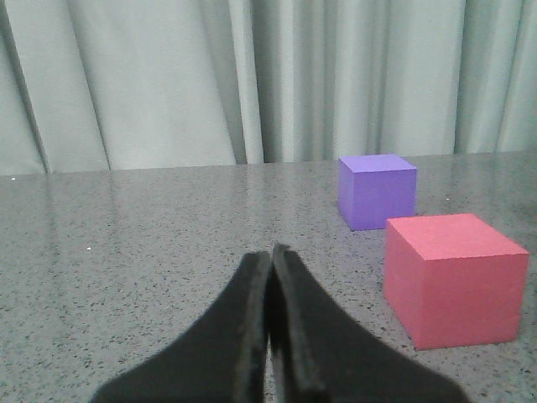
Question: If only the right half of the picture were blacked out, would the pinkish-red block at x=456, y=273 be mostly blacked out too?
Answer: yes

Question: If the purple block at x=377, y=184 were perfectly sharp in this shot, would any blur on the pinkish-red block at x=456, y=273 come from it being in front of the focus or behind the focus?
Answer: in front of the focus

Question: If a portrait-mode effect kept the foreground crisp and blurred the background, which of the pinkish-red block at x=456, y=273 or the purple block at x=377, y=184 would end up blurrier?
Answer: the purple block

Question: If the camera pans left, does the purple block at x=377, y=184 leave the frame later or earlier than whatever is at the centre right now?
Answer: earlier

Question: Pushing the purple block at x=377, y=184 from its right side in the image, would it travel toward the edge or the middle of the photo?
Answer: the middle

